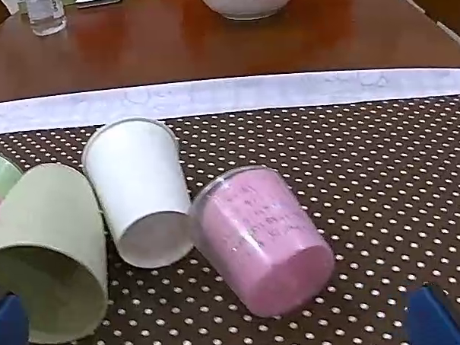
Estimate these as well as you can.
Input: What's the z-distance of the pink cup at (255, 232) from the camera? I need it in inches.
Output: Roughly 9.6 inches from the viewpoint.
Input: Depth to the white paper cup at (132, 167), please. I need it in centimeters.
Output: I'd say 29.9 centimeters.
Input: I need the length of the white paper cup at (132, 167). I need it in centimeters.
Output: Roughly 10.4 centimeters at its longest.
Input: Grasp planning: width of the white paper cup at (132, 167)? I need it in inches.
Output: It's about 2.2 inches across.
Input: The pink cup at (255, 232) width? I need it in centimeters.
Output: Roughly 5.7 centimeters.
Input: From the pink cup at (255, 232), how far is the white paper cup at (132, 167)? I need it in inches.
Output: ~3.9 inches
